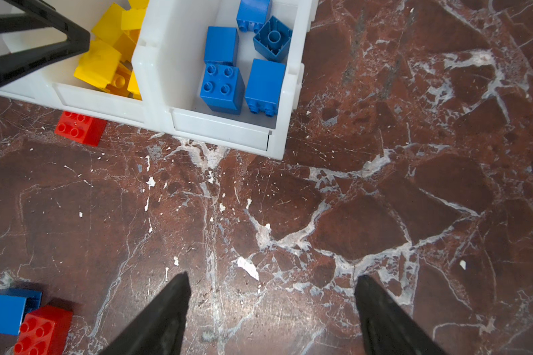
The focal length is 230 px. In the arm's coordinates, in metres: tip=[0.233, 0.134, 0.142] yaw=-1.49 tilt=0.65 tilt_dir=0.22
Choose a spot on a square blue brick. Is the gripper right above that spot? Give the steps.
Square blue brick: at (222, 40)
Spot straight below the gripper: (281, 234)
Offset right in the picture ≈ -0.059 m
Offset up in the picture ≈ 0.189 m
Picture right, in the arm's axes = (cos(yaw), sin(yaw)) = (cos(-1.49), sin(-1.49)) = (0.081, -0.997)
Picture up, in the arm's axes = (-sin(yaw), cos(yaw)) = (0.997, 0.081)
Move = offset right × picture right + offset up × picture up = -0.059 × (0.081, -0.997) + 0.189 × (0.997, 0.081) = (0.184, 0.074) m
Goal = tip + move = (0.233, 0.134) + (0.184, 0.074) = (0.417, 0.208) m
Distance to move = √(0.184² + 0.074²) = 0.198 m
Lined up (within 0.02 m)? 0.198 ≥ 0.02, so no
